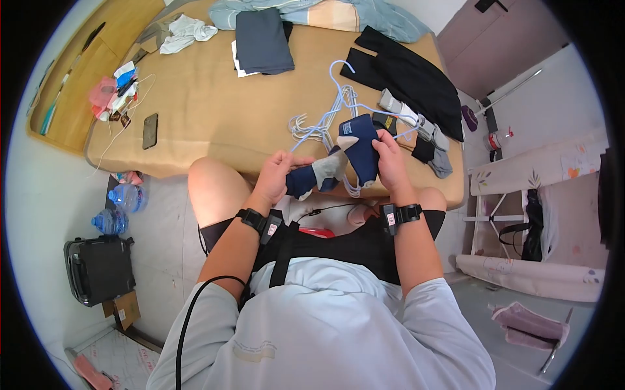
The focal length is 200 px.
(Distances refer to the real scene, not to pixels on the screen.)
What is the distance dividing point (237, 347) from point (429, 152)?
790mm

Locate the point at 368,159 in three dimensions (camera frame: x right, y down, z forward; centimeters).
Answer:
(12.9, -8.5, 41.9)

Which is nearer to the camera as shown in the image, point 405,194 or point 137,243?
point 405,194

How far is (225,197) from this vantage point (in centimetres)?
46.5

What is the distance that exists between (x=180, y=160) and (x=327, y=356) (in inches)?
28.02

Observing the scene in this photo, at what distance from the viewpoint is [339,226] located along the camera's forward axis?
100.5 centimetres

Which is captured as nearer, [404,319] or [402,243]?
[404,319]

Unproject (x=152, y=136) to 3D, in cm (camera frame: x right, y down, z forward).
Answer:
(-59.6, -23.7, 55.7)

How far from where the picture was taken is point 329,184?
0.543 metres

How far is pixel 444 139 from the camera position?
2.110 ft

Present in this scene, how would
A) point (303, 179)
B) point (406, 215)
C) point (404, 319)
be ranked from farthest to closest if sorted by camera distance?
point (303, 179)
point (406, 215)
point (404, 319)

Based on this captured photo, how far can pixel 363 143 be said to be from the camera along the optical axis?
1.359 ft

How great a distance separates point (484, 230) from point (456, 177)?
678mm

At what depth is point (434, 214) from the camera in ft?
1.720

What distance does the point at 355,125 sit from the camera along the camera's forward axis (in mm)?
426

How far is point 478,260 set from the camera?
0.774 meters

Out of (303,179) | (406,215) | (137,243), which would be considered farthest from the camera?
(137,243)

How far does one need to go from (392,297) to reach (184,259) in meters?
1.036

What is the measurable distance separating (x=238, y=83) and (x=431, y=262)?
829mm

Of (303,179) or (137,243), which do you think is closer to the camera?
(303,179)

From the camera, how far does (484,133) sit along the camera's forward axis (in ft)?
3.669

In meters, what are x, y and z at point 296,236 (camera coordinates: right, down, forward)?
(-0.035, 0.101, 0.521)

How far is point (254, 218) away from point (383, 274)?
0.338m
